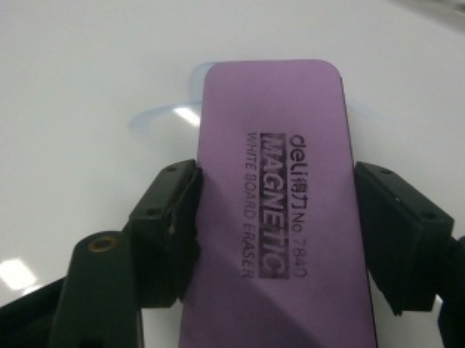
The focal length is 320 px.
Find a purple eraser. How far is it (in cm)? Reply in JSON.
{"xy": [279, 292], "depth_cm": 7.6}
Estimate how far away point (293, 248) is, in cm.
8.0
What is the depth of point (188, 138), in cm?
14.0
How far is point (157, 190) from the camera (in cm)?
7.6
